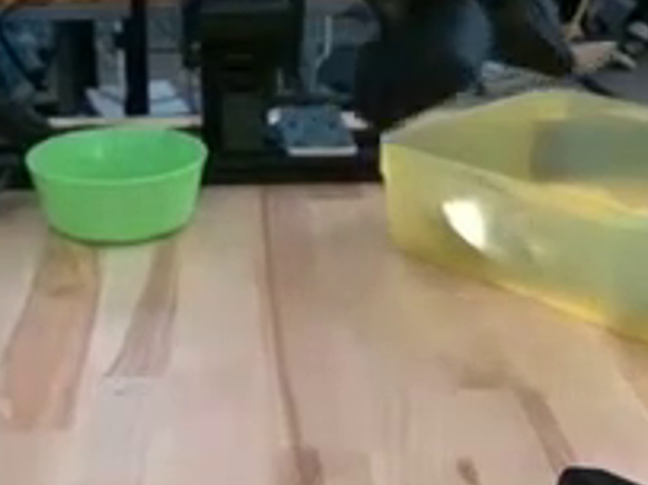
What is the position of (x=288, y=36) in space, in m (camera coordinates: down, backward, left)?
(-0.139, -0.729, 0.027)

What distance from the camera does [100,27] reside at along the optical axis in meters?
1.931

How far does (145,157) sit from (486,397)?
32.2 centimetres

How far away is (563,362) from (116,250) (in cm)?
28.1

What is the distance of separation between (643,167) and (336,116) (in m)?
0.230

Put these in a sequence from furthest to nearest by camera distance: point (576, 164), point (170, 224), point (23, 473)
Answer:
point (576, 164)
point (170, 224)
point (23, 473)

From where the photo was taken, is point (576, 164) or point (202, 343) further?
point (576, 164)

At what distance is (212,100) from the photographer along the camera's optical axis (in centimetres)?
75.5

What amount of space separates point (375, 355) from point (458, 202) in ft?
0.399

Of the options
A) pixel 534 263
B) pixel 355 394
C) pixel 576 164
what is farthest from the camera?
pixel 576 164

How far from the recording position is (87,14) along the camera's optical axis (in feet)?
5.574

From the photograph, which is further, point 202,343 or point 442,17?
point 202,343

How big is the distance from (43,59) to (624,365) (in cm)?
145.1

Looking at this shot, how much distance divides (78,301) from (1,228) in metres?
0.135

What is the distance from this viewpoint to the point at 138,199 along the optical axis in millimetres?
646

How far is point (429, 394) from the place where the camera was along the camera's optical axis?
49.9 cm

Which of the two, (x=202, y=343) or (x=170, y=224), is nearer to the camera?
(x=202, y=343)

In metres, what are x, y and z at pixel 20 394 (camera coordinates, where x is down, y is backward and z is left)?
(0.072, -0.484, 0.146)

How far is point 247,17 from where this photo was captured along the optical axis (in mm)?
712

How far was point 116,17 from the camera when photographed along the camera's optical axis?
1697 millimetres

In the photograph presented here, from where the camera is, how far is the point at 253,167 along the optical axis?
0.763 m

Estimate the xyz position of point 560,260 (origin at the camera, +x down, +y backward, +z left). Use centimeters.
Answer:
(1.1, -57.2, -12.3)

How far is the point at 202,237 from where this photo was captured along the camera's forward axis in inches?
26.43
